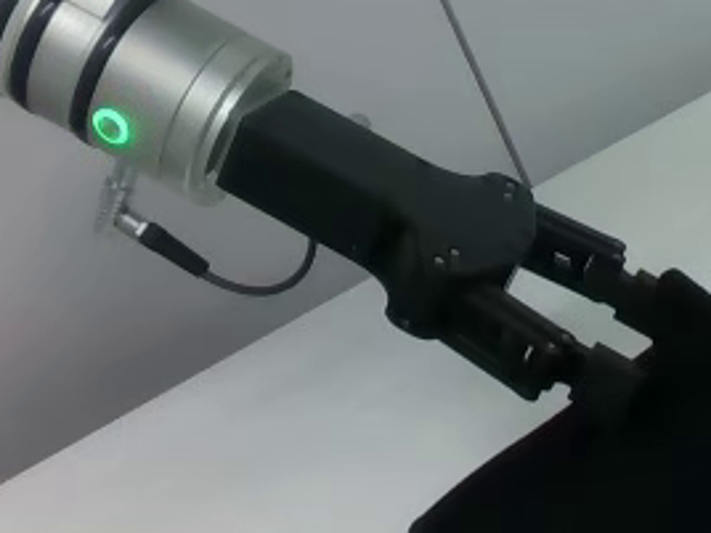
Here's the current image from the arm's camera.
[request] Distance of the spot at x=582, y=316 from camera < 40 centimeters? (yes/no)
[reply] no
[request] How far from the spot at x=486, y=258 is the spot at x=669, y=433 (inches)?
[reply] about 3.0 inches
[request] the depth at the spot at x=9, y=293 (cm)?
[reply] about 83.0 centimeters
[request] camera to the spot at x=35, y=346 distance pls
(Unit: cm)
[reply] about 83.8 centimeters
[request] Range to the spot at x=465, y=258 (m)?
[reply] about 0.487 meters
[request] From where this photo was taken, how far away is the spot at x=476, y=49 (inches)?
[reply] about 33.7 inches
